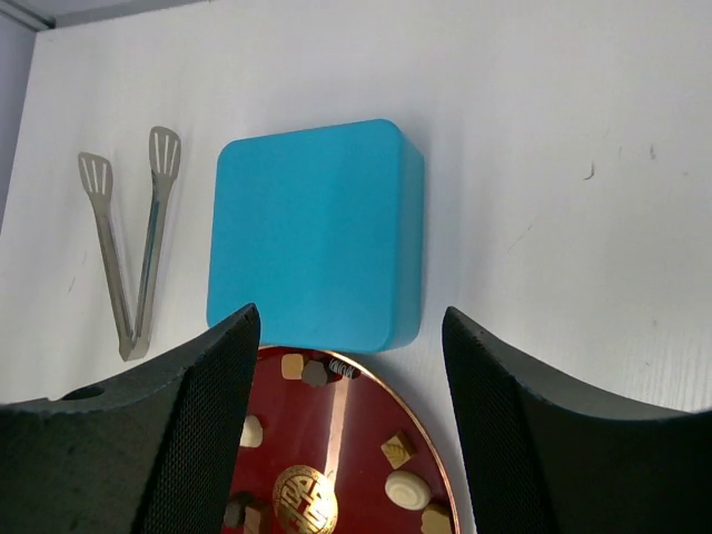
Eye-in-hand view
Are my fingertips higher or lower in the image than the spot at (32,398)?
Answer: Higher.
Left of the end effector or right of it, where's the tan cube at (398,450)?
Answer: Right.
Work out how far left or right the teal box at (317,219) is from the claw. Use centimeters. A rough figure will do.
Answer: Left 3cm.
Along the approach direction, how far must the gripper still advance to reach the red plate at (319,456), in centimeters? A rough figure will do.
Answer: 4cm.
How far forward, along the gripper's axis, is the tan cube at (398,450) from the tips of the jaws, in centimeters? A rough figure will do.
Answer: 3cm.
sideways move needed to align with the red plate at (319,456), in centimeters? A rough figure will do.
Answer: Left 3cm.
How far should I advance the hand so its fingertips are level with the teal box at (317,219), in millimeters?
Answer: 174mm.
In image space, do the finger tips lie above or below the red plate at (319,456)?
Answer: Above.
